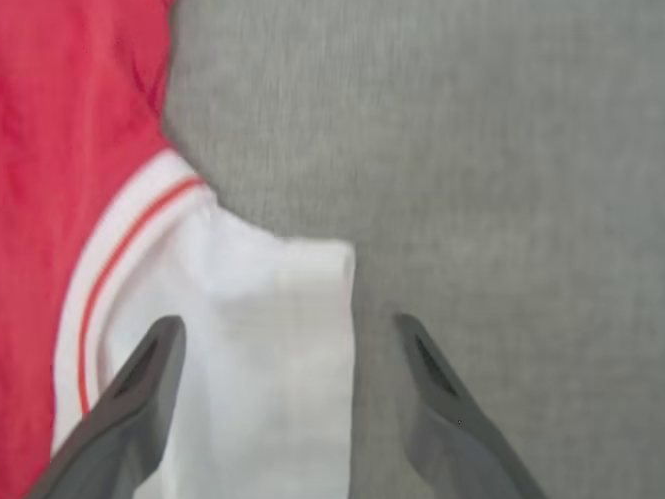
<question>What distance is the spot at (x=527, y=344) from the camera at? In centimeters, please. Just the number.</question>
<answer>13.5</answer>
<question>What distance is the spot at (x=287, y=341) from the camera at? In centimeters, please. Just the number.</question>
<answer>13.3</answer>
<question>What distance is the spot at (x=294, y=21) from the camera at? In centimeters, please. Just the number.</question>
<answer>15.1</answer>
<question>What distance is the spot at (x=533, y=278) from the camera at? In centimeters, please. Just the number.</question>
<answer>13.7</answer>
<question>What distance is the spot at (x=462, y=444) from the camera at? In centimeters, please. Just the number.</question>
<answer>7.8</answer>
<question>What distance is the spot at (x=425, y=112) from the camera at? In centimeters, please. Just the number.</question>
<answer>14.5</answer>
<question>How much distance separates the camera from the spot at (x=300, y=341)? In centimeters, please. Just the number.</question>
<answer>13.2</answer>
